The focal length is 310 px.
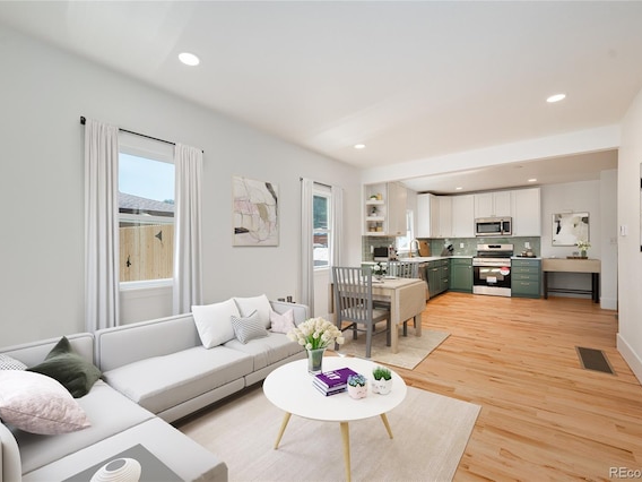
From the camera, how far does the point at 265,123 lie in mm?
3701

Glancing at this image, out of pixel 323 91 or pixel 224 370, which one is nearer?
pixel 224 370

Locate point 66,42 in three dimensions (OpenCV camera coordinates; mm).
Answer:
(-1834, -1426, 2259)

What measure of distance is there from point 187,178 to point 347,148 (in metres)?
2.43

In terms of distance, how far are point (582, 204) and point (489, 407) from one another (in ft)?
22.0

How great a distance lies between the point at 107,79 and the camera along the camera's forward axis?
259 centimetres

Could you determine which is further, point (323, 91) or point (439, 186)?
point (439, 186)

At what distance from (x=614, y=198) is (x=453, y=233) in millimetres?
3249

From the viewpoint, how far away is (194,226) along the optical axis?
10.3 ft

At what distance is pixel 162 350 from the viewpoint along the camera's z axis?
2.58 meters

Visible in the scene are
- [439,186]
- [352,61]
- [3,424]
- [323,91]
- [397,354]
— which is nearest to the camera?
[3,424]

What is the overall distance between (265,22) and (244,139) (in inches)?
71.9

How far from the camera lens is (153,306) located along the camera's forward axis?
2.88 m

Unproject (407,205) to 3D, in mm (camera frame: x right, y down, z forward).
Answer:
(2147, -884, 7814)

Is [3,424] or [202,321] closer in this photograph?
[3,424]

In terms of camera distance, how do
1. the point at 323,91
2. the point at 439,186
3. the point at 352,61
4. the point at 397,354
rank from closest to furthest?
1. the point at 352,61
2. the point at 323,91
3. the point at 397,354
4. the point at 439,186

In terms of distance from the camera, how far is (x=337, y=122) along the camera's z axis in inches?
145

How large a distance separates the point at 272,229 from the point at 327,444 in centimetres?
257

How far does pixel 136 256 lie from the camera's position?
9.24 ft

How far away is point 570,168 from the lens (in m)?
5.70

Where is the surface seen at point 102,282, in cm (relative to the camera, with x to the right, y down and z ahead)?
(-171, 32, 246)

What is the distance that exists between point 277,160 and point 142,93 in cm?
172

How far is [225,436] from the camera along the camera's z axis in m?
2.16
